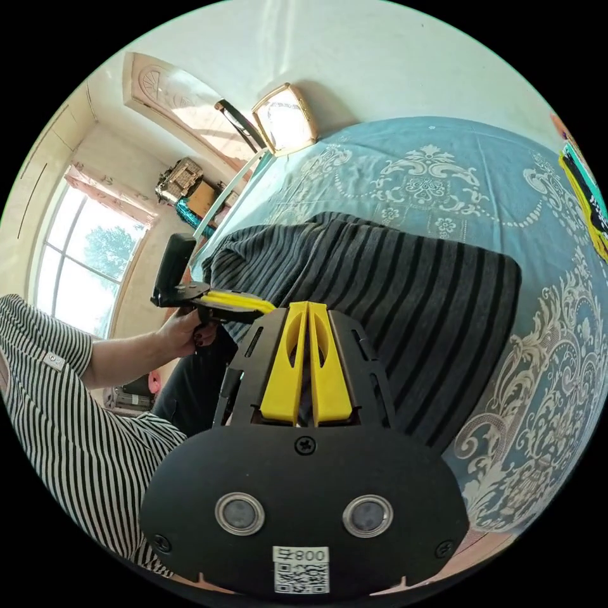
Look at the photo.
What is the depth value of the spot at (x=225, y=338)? I'd estimate 369 millimetres.
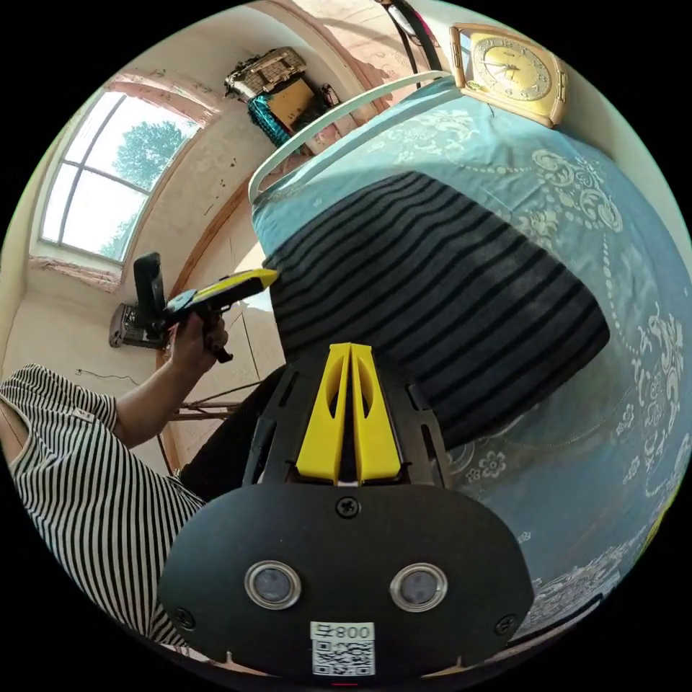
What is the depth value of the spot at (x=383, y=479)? I'd estimate 58 millimetres.
